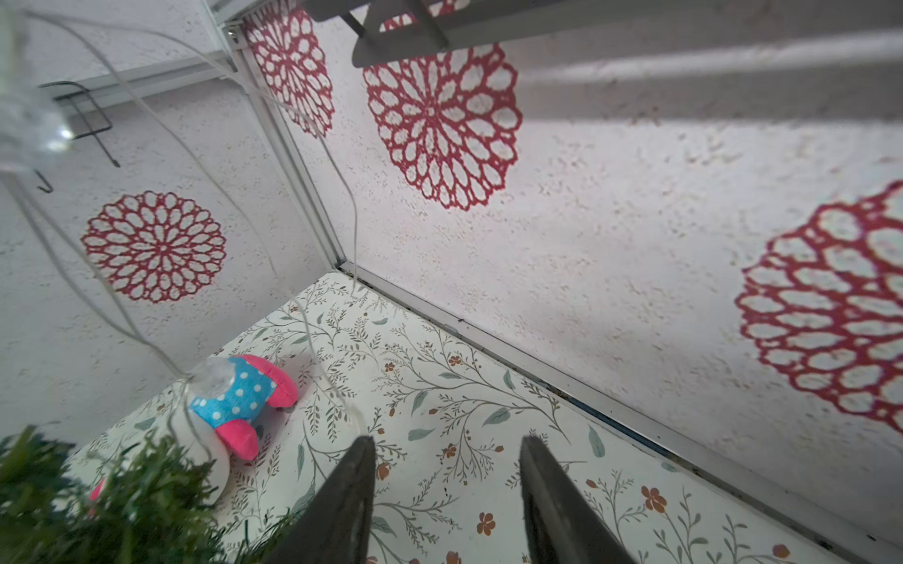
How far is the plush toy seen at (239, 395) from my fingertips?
39.1 centimeters
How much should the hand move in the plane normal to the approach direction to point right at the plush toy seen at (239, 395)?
left by 25.5 centimeters, down by 20.4 centimeters
